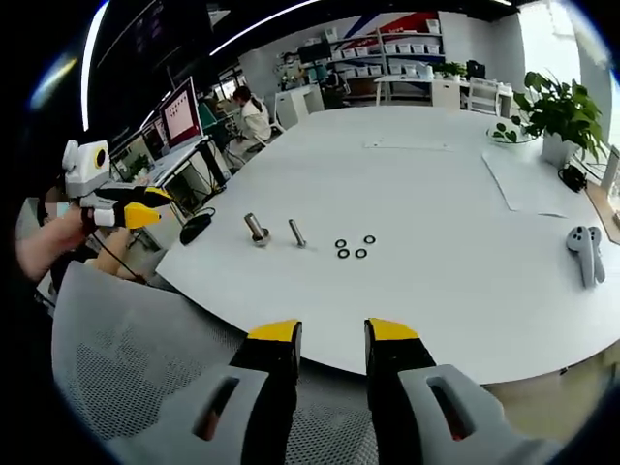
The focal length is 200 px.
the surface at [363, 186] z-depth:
17.7 inches
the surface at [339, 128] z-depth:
31.5 inches
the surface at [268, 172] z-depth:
24.8 inches
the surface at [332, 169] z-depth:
21.3 inches
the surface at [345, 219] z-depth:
15.3 inches
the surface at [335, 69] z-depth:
186.0 inches
